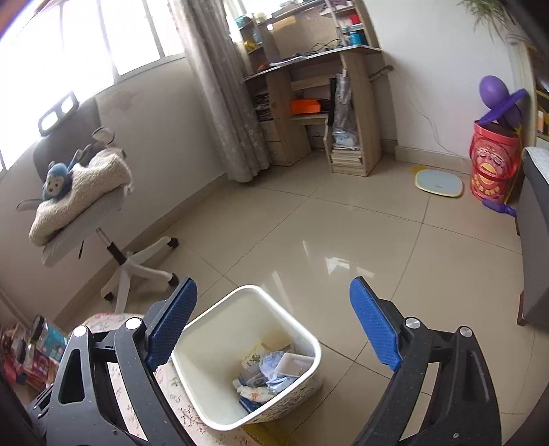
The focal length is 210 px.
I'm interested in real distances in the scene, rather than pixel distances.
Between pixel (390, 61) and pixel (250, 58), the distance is 112 centimeters.
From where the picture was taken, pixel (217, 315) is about 38 centimeters away.
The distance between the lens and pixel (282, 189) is 125 centimeters.
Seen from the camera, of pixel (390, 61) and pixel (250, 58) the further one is pixel (250, 58).
